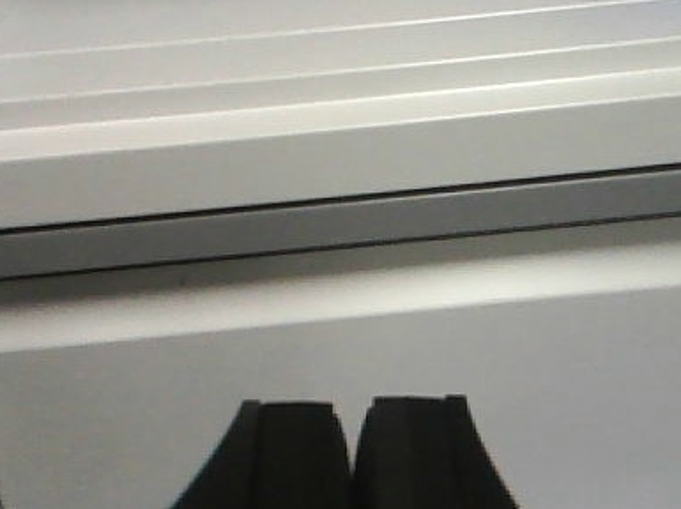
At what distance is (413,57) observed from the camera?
0.294 metres

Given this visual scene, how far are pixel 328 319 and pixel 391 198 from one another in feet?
0.157

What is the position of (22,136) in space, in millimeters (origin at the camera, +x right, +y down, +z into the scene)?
(-100, -37, 277)

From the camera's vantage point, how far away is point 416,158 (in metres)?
0.265

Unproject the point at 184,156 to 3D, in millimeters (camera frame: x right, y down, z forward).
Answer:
(-47, -30, 265)

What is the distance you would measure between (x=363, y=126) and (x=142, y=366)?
0.365 feet

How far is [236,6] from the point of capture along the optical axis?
15.14 inches

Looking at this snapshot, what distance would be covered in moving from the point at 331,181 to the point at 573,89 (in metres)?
0.081

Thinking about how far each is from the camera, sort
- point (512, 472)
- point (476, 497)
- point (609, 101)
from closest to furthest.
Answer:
point (476, 497) < point (609, 101) < point (512, 472)

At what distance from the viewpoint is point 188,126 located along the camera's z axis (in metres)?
0.274

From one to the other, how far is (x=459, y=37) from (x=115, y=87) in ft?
0.394

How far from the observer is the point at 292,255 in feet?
0.948

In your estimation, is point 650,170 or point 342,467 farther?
point 650,170

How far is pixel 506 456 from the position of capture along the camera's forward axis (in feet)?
1.051

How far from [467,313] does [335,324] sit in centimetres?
4.5

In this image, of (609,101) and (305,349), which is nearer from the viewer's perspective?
(609,101)

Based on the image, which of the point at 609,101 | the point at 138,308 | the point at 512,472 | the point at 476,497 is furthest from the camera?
the point at 512,472

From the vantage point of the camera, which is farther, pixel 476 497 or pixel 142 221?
pixel 142 221

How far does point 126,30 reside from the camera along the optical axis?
35.5 centimetres

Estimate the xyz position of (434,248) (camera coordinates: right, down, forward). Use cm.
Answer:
(3.1, -0.2, 29.0)

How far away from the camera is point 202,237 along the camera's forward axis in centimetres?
27.7

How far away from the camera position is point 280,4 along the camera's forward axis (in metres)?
0.381

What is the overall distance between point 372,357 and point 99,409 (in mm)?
95
